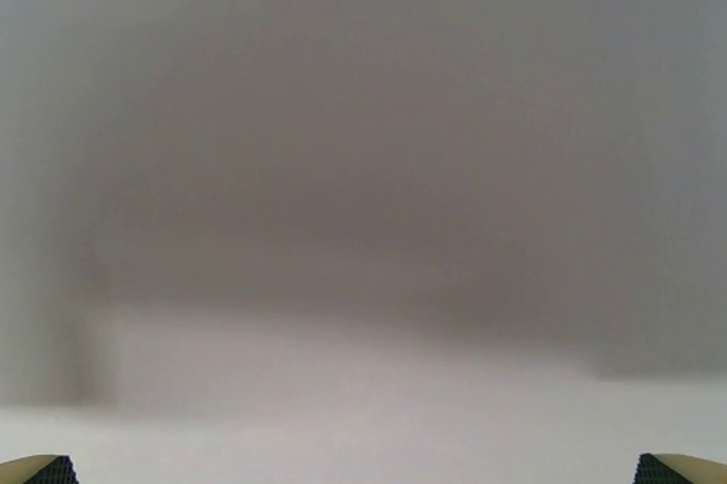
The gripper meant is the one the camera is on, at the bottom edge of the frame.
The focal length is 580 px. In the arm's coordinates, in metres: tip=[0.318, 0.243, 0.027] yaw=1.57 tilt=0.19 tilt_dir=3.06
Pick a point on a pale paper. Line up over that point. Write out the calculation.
Pale paper: at (356, 202)
Where the gripper would land: (355, 420)
Error right in the image ≈ 0.000 m
Error up in the image ≈ 0.042 m
Image right, in the arm's axes = (cos(yaw), sin(yaw)) = (cos(1.57), sin(1.57)) = (0.001, 1.000)
Image up, in the arm's axes = (-sin(yaw), cos(yaw)) = (-1.000, 0.001)
Move = error right × image right + error up × image up = 0.000 × (0.001, 1.000) + 0.042 × (-1.000, 0.001) = (-0.042, 0.000) m
Target = tip + move = (0.318, 0.243) + (-0.042, 0.000) = (0.276, 0.243) m
Distance to move = √((-0.042)² + 0.000²) = 0.042 m
Lined up already (within 0.02 m)? 0.042 ≥ 0.02, so no
